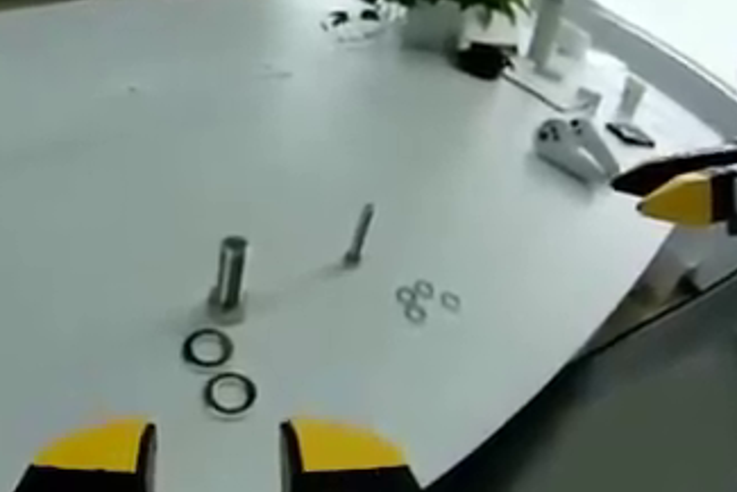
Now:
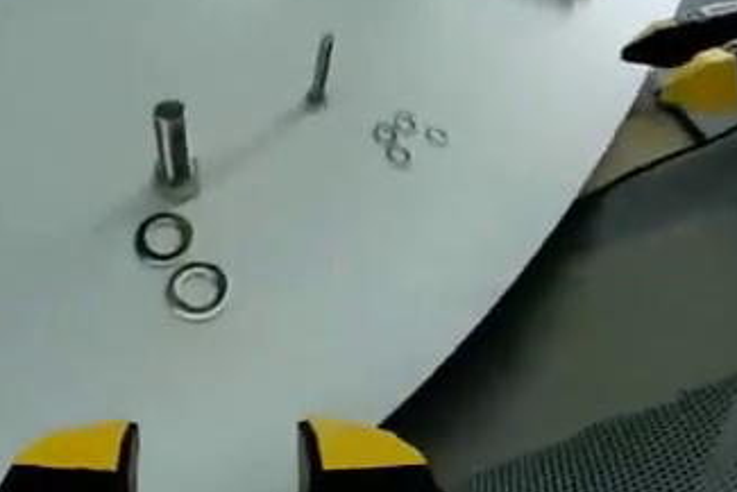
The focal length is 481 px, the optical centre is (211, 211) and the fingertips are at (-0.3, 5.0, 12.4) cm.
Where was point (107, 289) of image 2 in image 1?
[150, 380]
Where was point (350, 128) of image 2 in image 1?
[377, 286]
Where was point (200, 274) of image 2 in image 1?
[234, 382]
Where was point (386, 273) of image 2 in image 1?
[393, 406]
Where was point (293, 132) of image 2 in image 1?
[330, 283]
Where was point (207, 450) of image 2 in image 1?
out of view
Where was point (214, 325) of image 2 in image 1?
[240, 425]
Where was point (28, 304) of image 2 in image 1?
[77, 378]
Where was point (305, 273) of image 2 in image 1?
[324, 396]
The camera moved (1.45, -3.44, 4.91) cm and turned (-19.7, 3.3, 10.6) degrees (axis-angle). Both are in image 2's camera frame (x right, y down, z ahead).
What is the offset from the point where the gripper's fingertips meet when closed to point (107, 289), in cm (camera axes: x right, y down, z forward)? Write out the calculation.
Match in image 1: (150, 380)
Lens distortion: too large to triangulate
Estimated depth: about 27.8 cm
Right of the camera = (x - centre x) * depth / focal length = (107 - 211) * 27.8 / 481 = -6.0 cm
Down from the camera = (y - centre y) * depth / focal length = (289 - 211) * 27.8 / 481 = 4.5 cm
From the fingertips = (right, down, depth) - fingertips = (-6.0, 4.5, 27.8) - (-0.3, 5.0, 12.4) = (-5.7, -0.5, 15.4) cm
Between the fingers? no
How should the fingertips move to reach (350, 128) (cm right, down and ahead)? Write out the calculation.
Match in image 1: (377, 286)
Lens distortion: too large to triangulate
Estimated depth: about 34.0 cm
Right of the camera: about 10.2 cm
Down from the camera: about -6.1 cm
From the fingertips = (right, down, depth) - fingertips = (10.2, -6.1, 34.0) - (-0.3, 5.0, 12.4) = (10.5, -11.1, 21.6) cm
Between the fingers? no
